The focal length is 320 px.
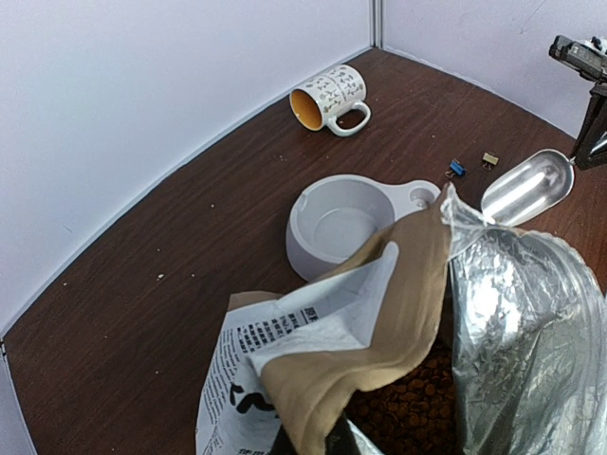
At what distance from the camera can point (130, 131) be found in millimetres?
469

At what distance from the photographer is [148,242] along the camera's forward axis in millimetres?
470

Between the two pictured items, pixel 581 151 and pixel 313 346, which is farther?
pixel 581 151

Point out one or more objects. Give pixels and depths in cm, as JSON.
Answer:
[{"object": "patterned mug", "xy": [330, 97], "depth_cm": 50.3}, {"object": "printed bag", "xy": [399, 303], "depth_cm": 9.4}]

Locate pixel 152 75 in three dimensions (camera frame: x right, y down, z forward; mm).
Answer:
(-267, -272, 442)

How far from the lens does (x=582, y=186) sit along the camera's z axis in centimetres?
43.3

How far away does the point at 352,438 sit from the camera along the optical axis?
0.064 m

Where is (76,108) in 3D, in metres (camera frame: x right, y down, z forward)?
(-0.366, -0.201, 0.376)

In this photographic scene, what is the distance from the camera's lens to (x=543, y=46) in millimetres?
468

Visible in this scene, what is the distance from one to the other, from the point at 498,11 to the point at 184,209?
75.9 centimetres

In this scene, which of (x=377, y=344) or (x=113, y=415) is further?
(x=113, y=415)

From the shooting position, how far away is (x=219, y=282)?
416 mm

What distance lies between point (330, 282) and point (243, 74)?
22.66 inches

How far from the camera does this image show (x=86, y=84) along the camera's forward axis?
1.209 ft

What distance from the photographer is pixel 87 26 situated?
316 mm

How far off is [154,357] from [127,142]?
360 millimetres

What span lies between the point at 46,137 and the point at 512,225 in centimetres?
64.6

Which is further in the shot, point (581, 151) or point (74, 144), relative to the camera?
point (74, 144)
